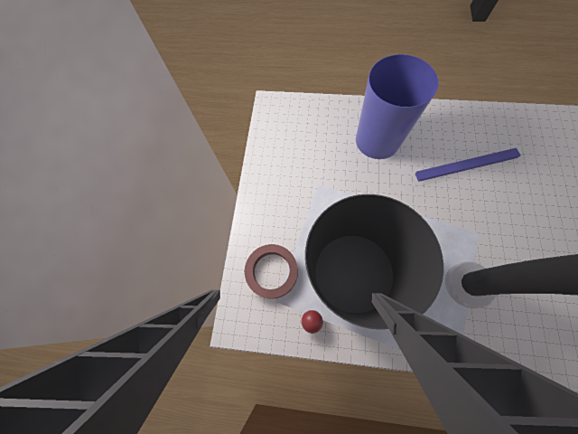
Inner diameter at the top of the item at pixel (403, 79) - 12.3 cm
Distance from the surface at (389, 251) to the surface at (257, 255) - 27.3 cm
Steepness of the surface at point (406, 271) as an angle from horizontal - 83°
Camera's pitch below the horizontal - 70°
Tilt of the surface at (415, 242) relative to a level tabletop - 83°
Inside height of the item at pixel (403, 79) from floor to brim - 18.1 cm
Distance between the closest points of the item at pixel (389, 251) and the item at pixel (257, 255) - 3.2 cm
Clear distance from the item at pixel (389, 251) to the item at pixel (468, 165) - 18.1 cm
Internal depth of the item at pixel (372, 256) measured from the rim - 17.2 cm
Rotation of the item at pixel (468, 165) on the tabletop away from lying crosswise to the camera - 13°
